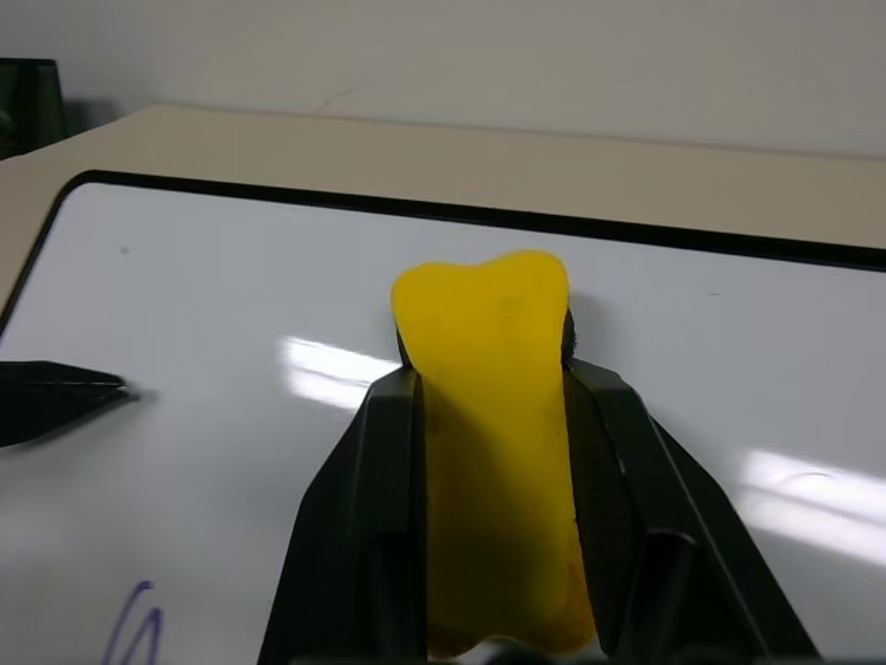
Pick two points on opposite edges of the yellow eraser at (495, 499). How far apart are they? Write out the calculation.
True span ≈ 6.3 cm
Endpoints: (478, 265), (505, 636)
Span in the image = √((505 - 478)² + (636 - 265)²) = 372 px
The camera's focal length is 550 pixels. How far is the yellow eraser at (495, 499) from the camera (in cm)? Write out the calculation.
Depth = focal length · true span / span in the image = 550 · 6.3 / 372 = 9.3 cm
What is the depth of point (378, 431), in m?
0.077
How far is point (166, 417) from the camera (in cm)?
14.4
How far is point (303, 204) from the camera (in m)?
0.151
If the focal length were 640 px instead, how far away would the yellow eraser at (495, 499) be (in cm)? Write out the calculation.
Depth = focal length · true span / span in the image = 640 · 6.3 / 372 = 10.8 cm
